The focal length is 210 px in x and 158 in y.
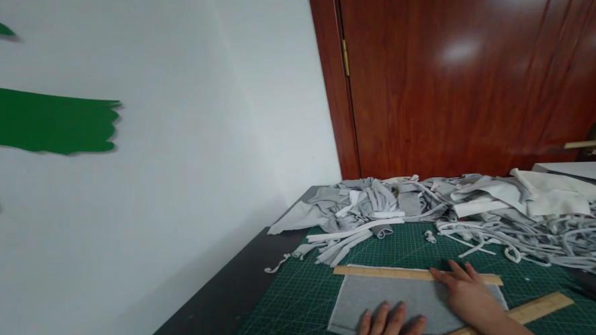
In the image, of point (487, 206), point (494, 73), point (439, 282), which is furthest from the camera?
point (494, 73)

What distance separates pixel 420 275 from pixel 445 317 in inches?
3.96

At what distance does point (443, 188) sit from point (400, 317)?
1.638 feet

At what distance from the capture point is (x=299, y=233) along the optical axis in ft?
1.980

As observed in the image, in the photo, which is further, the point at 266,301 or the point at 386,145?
the point at 386,145

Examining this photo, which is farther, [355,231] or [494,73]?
[494,73]

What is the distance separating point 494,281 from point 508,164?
664 mm

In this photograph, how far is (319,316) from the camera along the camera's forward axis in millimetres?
326

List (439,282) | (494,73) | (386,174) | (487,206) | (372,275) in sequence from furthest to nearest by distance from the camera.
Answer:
(386,174)
(494,73)
(487,206)
(372,275)
(439,282)

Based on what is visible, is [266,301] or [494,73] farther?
[494,73]

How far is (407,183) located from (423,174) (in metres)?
0.233

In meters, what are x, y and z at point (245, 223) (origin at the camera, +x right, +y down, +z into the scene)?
(-0.210, 0.318, 0.955)

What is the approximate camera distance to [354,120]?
855 mm

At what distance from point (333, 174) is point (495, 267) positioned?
0.779 meters

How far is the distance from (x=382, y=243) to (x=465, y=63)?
79.5cm

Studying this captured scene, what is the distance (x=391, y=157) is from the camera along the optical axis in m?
0.849

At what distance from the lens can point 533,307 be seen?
21.6cm

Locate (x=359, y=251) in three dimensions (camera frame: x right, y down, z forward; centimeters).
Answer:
(14.4, 27.0, 46.5)

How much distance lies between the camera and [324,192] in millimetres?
818

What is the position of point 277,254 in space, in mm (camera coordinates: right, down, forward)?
(-51, 288, 525)

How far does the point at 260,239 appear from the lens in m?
0.628

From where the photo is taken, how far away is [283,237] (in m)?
0.605

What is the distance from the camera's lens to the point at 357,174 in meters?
0.926
